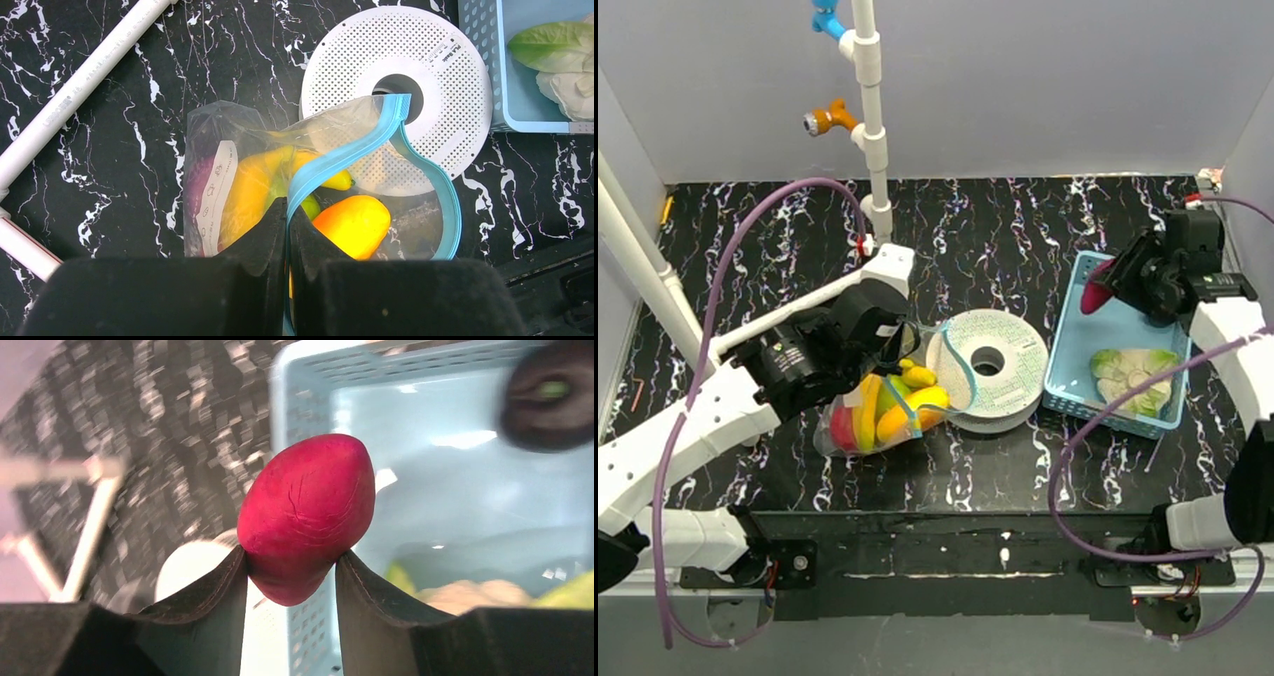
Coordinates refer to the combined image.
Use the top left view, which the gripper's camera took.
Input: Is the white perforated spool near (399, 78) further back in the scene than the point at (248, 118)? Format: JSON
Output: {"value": false}
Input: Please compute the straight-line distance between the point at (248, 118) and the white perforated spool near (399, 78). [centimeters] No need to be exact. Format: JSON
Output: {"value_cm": 18}
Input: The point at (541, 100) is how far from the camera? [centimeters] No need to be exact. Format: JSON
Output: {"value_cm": 37}
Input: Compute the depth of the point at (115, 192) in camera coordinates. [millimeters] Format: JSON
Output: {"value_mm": 366}
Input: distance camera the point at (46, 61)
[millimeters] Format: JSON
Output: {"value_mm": 371}
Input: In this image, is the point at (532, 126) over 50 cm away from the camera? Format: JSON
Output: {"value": false}
